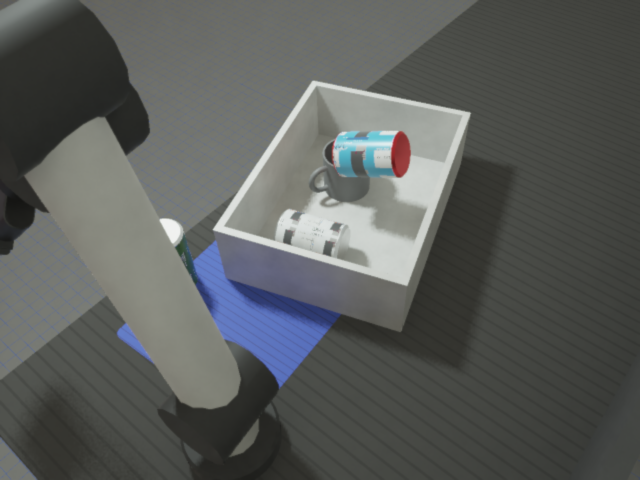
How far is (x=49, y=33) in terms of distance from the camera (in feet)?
1.338

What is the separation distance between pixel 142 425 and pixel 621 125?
1050 mm

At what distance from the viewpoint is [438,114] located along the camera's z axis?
106.6 centimetres

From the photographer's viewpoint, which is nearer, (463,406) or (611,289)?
(463,406)

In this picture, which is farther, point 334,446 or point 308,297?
point 308,297

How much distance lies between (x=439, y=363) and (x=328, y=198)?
37.3cm

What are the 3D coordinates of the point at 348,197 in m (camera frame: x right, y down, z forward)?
(0.051, -0.076, 1.073)

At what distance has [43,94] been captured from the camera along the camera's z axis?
0.402 metres

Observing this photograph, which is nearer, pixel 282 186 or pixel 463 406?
pixel 463 406

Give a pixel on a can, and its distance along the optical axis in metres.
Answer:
(371,154), 0.928 metres

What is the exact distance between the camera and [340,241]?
36.80 inches

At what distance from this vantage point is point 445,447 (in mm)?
789

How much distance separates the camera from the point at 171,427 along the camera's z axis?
28.16 inches

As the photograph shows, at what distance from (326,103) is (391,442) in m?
0.641

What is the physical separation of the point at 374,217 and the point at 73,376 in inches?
21.58

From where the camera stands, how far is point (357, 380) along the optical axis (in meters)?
0.856

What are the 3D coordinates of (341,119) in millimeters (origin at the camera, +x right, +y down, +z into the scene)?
(42, -234, 1159)

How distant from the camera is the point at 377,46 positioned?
9.818ft
